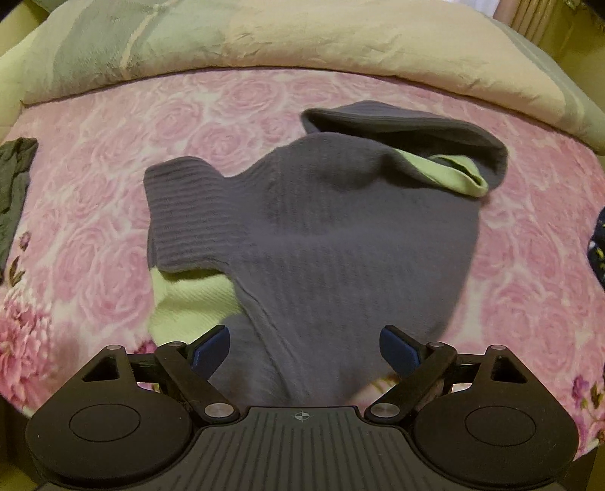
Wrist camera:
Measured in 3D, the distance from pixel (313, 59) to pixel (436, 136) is 32.4 centimeters.
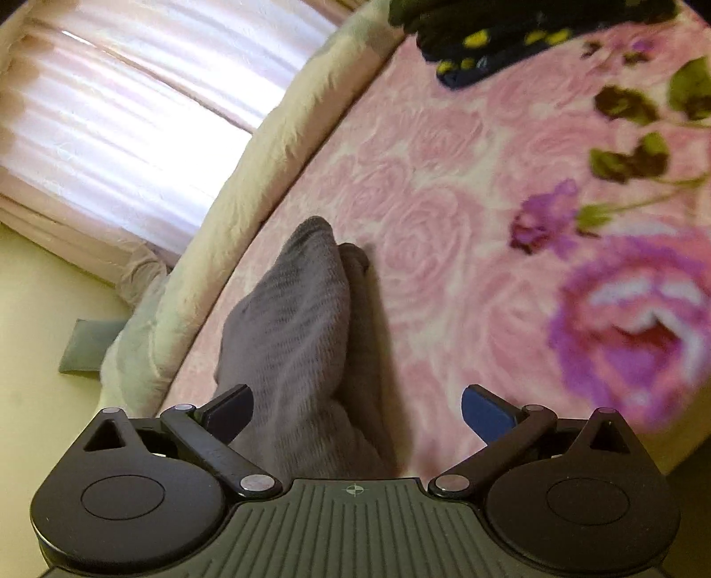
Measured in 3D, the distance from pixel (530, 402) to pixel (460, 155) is 22.2 centimeters.
